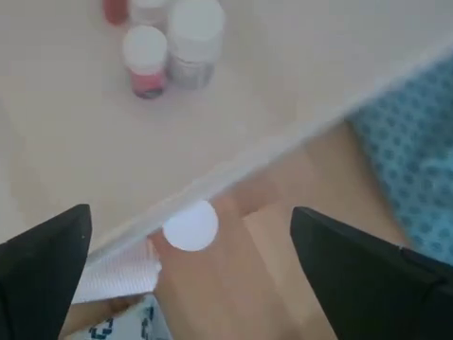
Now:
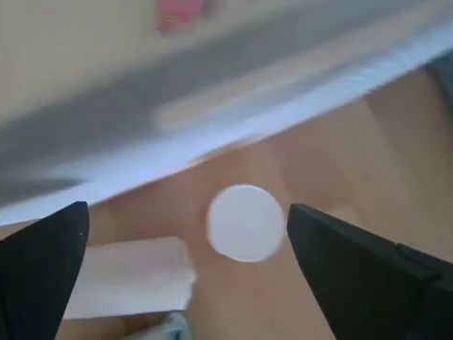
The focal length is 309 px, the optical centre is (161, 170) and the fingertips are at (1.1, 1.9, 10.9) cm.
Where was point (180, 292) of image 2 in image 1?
[150, 279]
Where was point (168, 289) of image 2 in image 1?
[140, 276]
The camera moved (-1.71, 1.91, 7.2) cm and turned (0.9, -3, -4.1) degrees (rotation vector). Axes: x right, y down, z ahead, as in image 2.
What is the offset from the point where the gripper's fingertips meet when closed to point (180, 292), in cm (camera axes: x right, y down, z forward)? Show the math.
Match in image 1: (150, 279)
Lens distortion: small
With the camera's turn undone = (150, 279) rotated by (-0.9, 3, 4.1) degrees = (158, 284)
Disparity in x = 158 − 180 = -22 px
Pixels from centre = 158 − 161 = -3 px
Depth = (focal length × move right − pixels from centre × move ahead) ÷ disparity = (309 × (-1.71) − (-3) × 7.2) ÷ (-22) = (-528.39 − (-21.6)) ÷ (-22) = -506.79 ÷ (-22) = 23.0 cm
Right of the camera = (x − centre x) × depth ÷ focal length = (180 − 161) × 23.0 ÷ 309 = 1.4 cm
Down from the camera = (y − centre y) × depth ÷ focal length = (292 − 170) × 23.0 ÷ 309 = 9.1 cm
From the fingertips = (right, down, depth) − fingertips = (1.4, 9.1, 23.0) − (1.1, 1.9, 10.9) = (0.3, 7.2, 12.1) cm
If I closed now, would that point be between the fingertips? no
